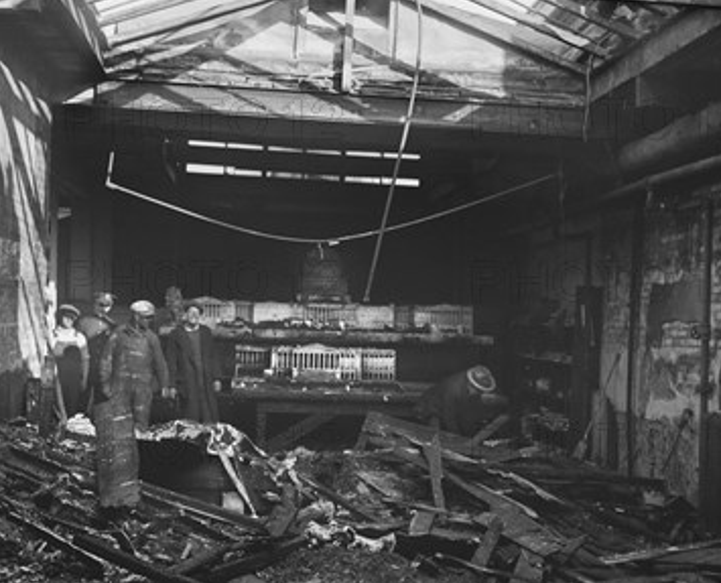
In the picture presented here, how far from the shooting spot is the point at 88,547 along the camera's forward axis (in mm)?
5972

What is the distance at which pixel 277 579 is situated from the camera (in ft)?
20.1

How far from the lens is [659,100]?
27.4ft

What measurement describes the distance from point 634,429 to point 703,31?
4756 mm

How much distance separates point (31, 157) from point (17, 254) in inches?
49.3

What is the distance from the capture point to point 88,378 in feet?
36.3

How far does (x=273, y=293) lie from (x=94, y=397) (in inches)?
300

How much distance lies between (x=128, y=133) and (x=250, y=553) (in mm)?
5804

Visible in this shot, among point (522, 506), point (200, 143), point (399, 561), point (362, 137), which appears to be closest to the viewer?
point (399, 561)

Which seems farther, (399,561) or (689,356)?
(689,356)

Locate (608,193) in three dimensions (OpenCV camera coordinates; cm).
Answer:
(301, -121, 1048)

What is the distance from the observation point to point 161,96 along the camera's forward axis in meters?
9.10

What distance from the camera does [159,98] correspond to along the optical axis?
9.09 meters

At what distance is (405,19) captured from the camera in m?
9.55

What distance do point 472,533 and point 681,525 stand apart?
218cm

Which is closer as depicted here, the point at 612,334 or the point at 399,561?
the point at 399,561

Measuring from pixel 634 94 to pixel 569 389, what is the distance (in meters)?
4.59

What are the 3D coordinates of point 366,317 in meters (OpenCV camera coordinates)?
(0.08, 0.41, 12.94)

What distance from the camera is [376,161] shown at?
1388cm

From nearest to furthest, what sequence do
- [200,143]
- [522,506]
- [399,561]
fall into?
[399,561], [522,506], [200,143]

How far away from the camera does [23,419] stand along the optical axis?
7.90 m

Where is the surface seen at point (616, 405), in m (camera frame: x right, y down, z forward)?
(3.10, 1.38, 10.56)

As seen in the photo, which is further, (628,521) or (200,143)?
(200,143)
